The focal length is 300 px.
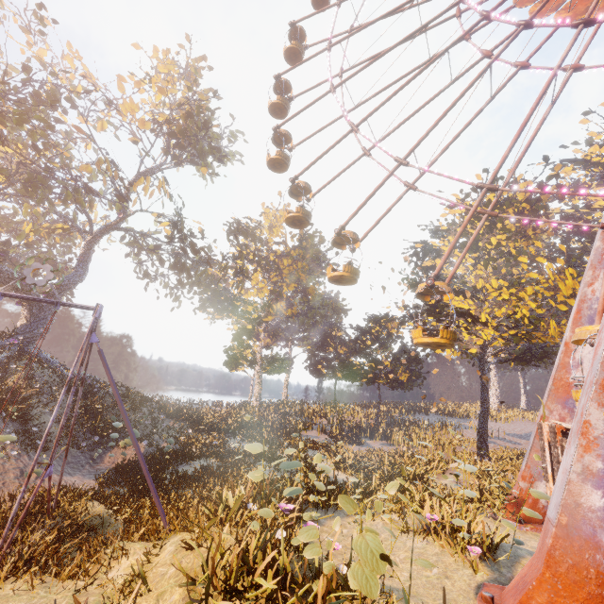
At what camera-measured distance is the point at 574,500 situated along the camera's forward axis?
238 inches

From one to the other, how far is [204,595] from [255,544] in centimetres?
113

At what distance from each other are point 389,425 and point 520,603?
27197mm

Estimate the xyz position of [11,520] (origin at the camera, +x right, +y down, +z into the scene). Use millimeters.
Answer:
(-6314, 4753, 6570)

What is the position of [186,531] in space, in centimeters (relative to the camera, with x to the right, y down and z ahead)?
(-290, 577, 759)

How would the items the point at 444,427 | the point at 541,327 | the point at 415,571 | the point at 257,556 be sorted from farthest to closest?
the point at 444,427 > the point at 541,327 > the point at 415,571 > the point at 257,556

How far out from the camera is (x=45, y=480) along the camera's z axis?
491 inches

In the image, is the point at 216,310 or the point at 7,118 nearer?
the point at 7,118

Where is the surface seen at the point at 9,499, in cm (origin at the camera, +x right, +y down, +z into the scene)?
(-931, 630, 962)

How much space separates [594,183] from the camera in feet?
131

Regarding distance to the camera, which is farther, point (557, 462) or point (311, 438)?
point (311, 438)

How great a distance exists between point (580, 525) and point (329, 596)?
504 cm

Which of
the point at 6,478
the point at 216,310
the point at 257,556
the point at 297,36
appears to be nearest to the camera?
the point at 257,556

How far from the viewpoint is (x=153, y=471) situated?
14.0m

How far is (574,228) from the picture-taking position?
43.0 m

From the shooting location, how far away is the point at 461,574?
25.2 ft

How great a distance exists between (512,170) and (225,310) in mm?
33555

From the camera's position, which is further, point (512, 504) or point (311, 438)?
point (311, 438)

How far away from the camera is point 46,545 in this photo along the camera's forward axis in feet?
24.1

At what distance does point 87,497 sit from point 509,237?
2656 cm

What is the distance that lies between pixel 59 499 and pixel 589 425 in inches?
583

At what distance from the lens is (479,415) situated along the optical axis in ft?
70.3

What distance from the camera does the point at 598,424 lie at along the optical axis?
247 inches
